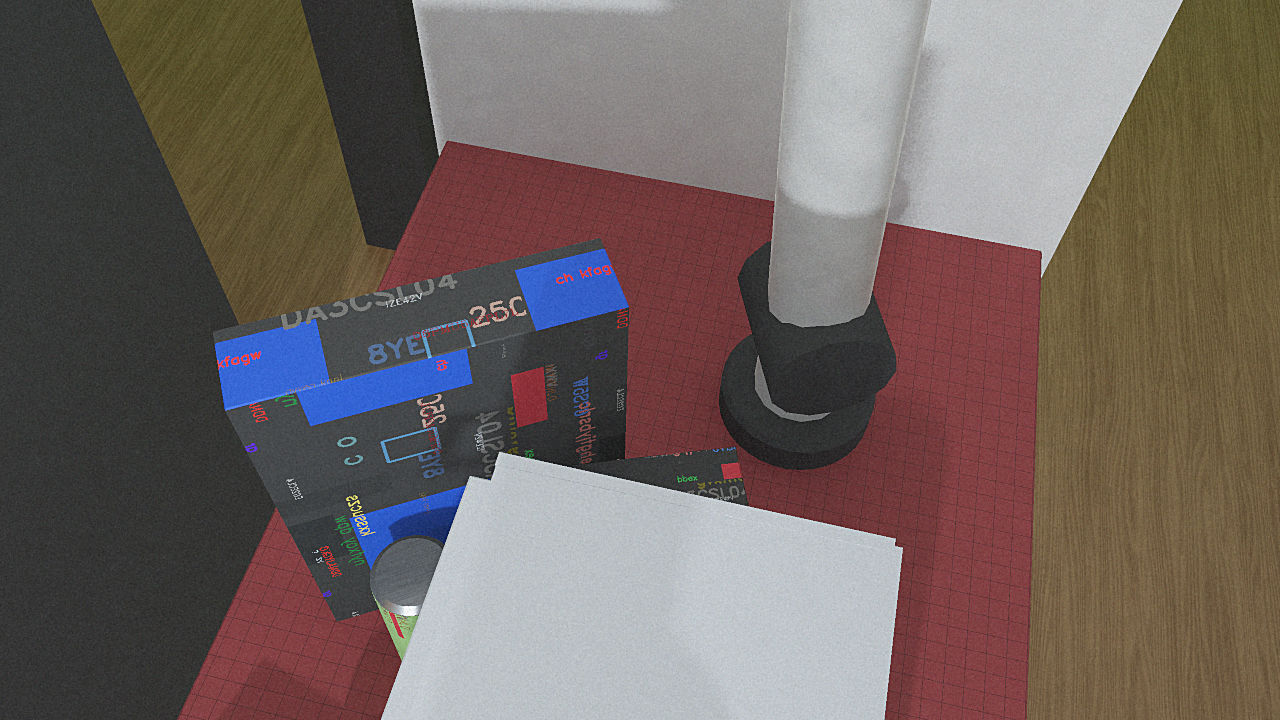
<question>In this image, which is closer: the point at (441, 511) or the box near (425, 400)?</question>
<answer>The box near (425, 400)</answer>
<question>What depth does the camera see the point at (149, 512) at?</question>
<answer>135.8 cm</answer>
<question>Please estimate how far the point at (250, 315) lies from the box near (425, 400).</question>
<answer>159.0 cm</answer>
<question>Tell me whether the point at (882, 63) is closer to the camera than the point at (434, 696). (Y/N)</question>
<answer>N</answer>
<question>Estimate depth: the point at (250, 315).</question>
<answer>208.1 cm</answer>
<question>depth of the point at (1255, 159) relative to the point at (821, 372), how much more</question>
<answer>159.9 cm</answer>
